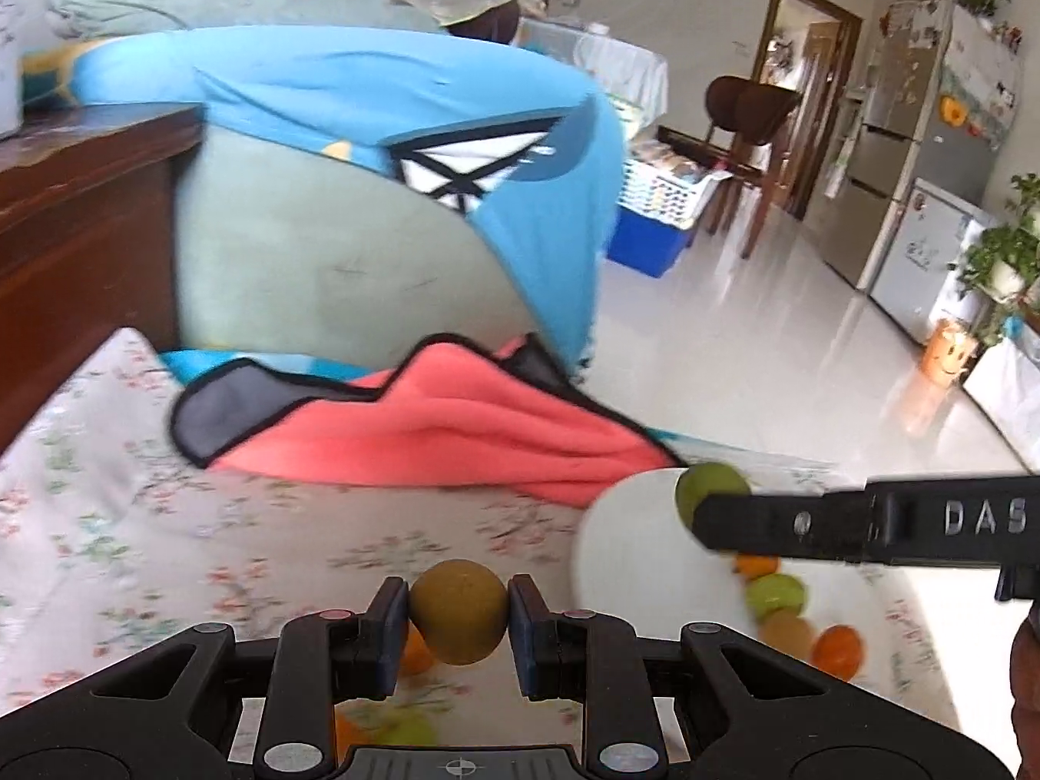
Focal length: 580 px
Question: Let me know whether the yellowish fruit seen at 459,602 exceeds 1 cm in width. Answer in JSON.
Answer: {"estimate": true}

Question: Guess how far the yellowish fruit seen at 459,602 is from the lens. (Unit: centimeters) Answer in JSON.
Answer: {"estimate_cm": 15}

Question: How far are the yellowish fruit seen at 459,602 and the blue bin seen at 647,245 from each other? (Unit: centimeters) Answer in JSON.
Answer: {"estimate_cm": 172}

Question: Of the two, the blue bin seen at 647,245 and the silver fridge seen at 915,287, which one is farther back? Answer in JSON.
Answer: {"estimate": "silver fridge"}

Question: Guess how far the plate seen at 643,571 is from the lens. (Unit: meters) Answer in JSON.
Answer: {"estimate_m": 0.29}

